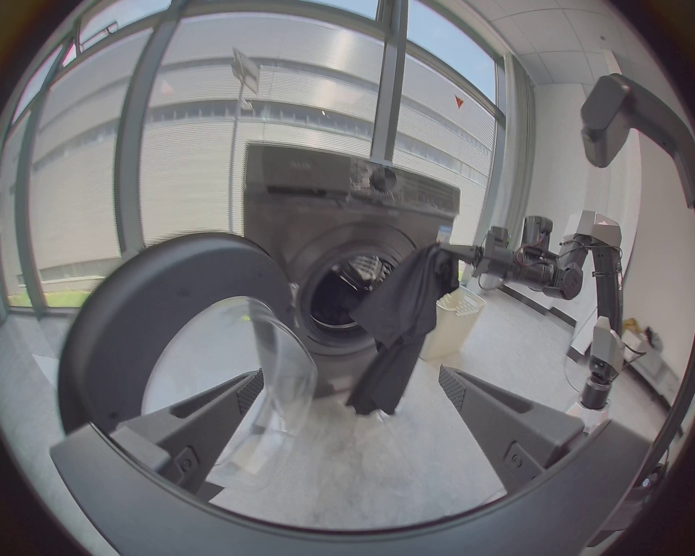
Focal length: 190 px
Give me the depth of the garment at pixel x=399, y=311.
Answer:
36.1 cm.
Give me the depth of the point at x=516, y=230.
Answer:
162.3 cm.
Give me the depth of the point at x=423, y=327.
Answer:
34.8 cm.
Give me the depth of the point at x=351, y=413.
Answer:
63.2 cm.
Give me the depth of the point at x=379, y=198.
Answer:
40.9 cm.
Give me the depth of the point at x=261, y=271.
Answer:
26.7 cm.
